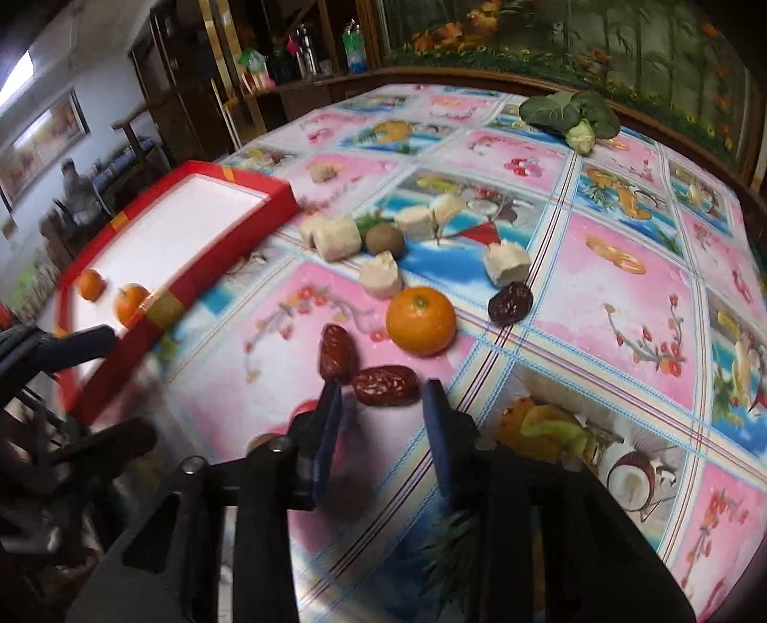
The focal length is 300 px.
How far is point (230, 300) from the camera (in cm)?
18.3
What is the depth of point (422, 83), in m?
1.017
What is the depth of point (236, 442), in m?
0.123
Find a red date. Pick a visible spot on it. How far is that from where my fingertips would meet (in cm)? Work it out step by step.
Where the fingertips would meet: pixel (382, 397), depth ≈ 12.9 cm
Red date: pixel (386, 386), depth ≈ 12.0 cm
Forward = object depth - fingertip depth = 12.0 - 12.9 = -0.9 cm
Right of the fingertips ≈ 0.1 cm
Down from the fingertips ≈ -0.7 cm
Straight-line distance = sqrt(forward^2 + right^2 + down^2) = sqrt((-0.9)^2 + 0.1^2 + (-0.7)^2) = 1.1 cm
